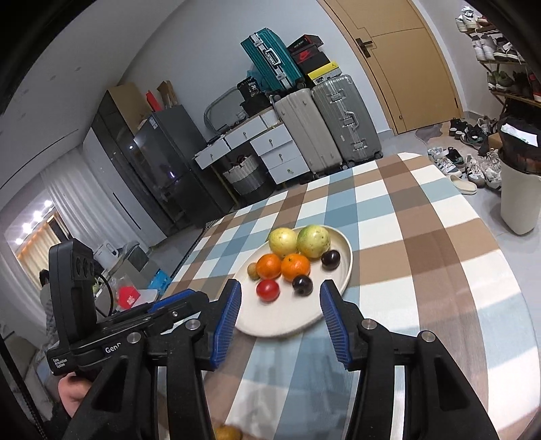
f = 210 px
Could you check which is nearer to the camera, the point at <178, 190> or the point at <424, 294>? Format: JSON
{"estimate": "point at <424, 294>"}
For this image, determine the depth of the point at <301, 188>. Report lengths in inches. Format: JSON
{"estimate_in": 22.5}
How far is the point at <141, 240> from me, looking through this camera? Report lengths in inches. Format: JSON
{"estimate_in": 128.3}
